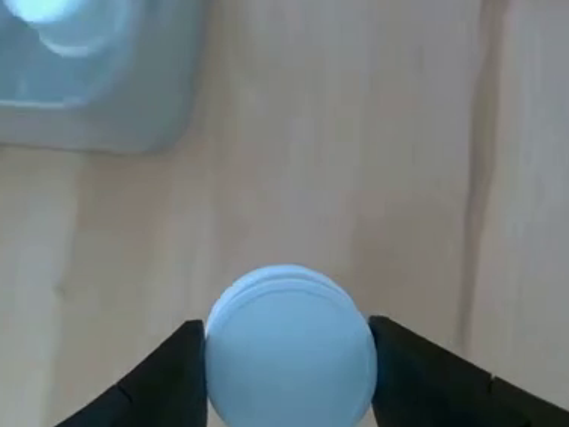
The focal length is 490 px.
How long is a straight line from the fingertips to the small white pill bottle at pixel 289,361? About 1.3 centimeters.
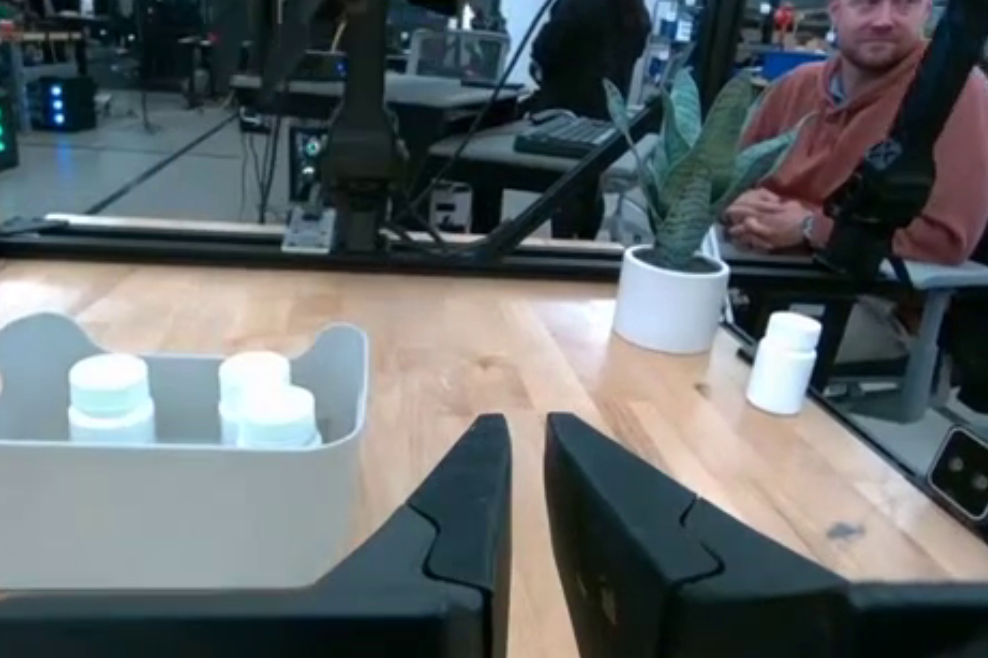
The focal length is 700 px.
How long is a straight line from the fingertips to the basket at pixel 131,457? About 22.3 centimeters.
